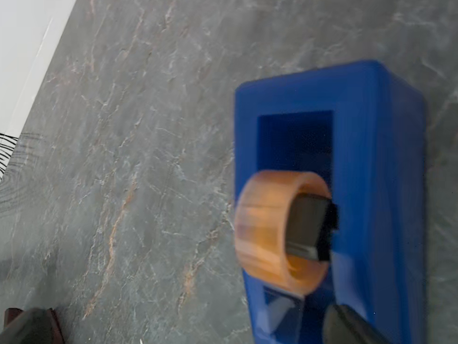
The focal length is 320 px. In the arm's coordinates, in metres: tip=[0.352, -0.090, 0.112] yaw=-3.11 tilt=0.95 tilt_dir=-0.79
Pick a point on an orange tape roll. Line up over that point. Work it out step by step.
Orange tape roll: at (263, 227)
Going straight down, the gripper lands at: (268, 292)
Gap right in the picture ≈ 0.011 m
Gap up in the picture ≈ 0.026 m
Picture right, in the arm's axes = (cos(yaw), sin(yaw)) = (cos(-3.11), sin(-3.11)) = (-1.000, -0.032)
Picture up, in the arm's axes = (-sin(yaw), cos(yaw)) = (0.032, -1.000)
Move = gap right · picture right + gap up · picture up = 0.011 · (-1.000, -0.032) + 0.026 · (0.032, -1.000) = (-0.010, -0.026) m
New position = tip + move = (0.352, -0.090) + (-0.010, -0.026) = (0.342, -0.116) m
Distance to move = √((-0.010)² + (-0.026)²) = 0.028 m
Lined up before moving (within 0.02 m)? 0.028 ≥ 0.02, so no
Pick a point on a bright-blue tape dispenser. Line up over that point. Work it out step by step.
Bright-blue tape dispenser: at (375, 136)
Going straight down, the gripper lands at: (268, 292)
Gap right in the picture ≈ 0.046 m
Gap up in the picture ≈ 0.053 m
Picture right, in the arm's axes = (cos(yaw), sin(yaw)) = (cos(-3.11), sin(-3.11)) = (-1.000, -0.032)
Picture up, in the arm's axes = (-sin(yaw), cos(yaw)) = (0.032, -1.000)
Move = gap right · picture right + gap up · picture up = 0.046 · (-1.000, -0.032) + 0.053 · (0.032, -1.000) = (-0.044, -0.054) m
New position = tip + move = (0.352, -0.090) + (-0.044, -0.054) = (0.308, -0.144) m
Distance to move = √((-0.044)² + (-0.054)²) = 0.070 m
Lined up before moving (within 0.02 m)? 0.070 ≥ 0.02, so no
